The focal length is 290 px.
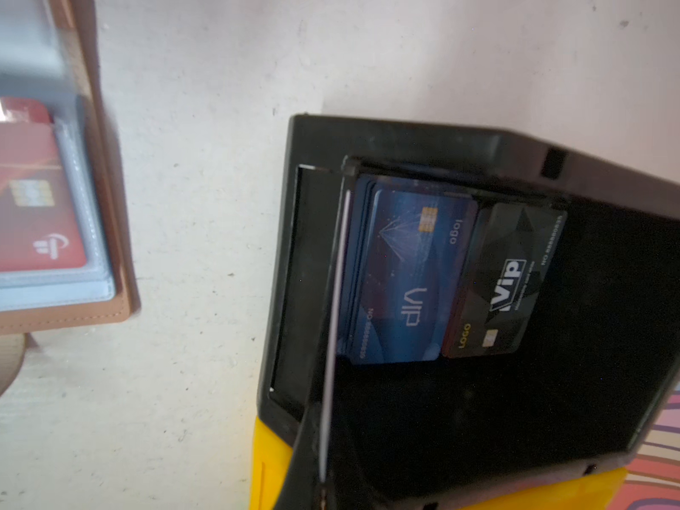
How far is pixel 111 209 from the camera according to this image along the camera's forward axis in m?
0.108

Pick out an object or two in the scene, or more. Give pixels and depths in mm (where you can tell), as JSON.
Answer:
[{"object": "black card", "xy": [507, 283], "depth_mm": 175}, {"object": "black bin", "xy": [417, 137]}, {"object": "blue card", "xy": [409, 273], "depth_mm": 146}]

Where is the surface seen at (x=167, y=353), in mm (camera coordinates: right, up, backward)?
(-85, -45, -136)

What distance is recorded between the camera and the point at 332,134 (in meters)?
0.088

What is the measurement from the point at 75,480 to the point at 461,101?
0.268 m

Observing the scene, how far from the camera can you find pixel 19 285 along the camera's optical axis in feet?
0.331

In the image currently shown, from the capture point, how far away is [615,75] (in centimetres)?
17.4

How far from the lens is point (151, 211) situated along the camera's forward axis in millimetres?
115

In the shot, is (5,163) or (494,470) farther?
(494,470)

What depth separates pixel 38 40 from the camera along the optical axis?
0.278ft

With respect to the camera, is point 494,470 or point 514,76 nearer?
point 494,470

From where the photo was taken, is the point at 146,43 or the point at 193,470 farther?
the point at 193,470

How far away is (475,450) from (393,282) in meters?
0.075

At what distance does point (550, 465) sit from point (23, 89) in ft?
0.783

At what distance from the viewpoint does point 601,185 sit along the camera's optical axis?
3.32 inches

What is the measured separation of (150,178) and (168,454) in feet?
0.458

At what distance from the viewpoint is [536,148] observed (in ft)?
0.232

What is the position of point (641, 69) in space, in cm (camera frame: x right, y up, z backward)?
(17.8, 10.3, -18.0)
